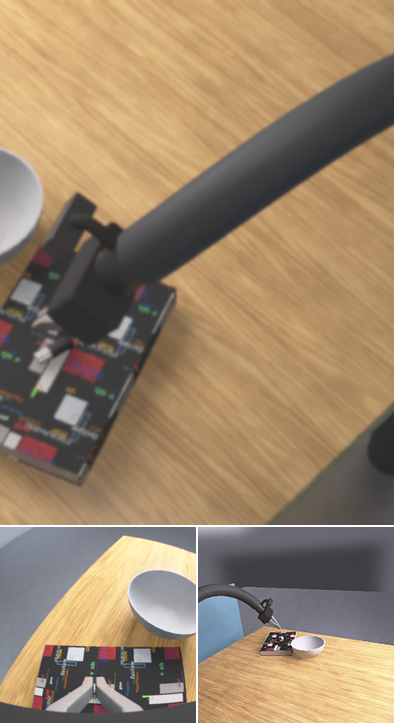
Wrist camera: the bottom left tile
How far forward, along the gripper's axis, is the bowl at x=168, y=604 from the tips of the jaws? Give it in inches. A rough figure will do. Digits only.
7

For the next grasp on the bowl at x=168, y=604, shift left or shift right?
right

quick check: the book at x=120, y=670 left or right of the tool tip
right

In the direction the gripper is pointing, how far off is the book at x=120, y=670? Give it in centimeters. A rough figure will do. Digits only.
7

